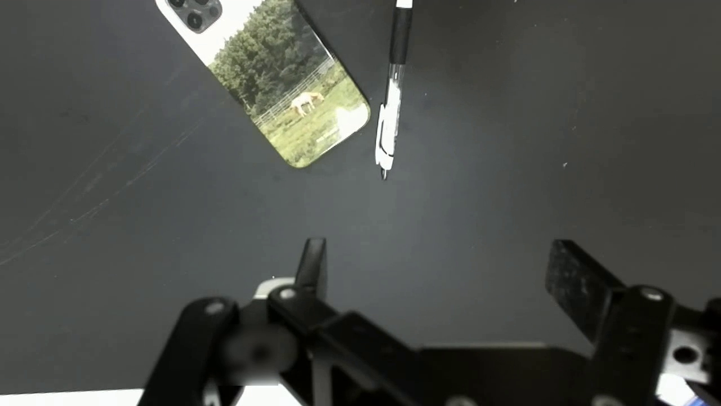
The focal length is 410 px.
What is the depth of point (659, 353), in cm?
8.6
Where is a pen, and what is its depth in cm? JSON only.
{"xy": [392, 104], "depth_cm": 29.6}
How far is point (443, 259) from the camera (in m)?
0.361
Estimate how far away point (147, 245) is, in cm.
34.6
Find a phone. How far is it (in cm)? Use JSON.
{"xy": [281, 85], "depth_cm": 28.5}
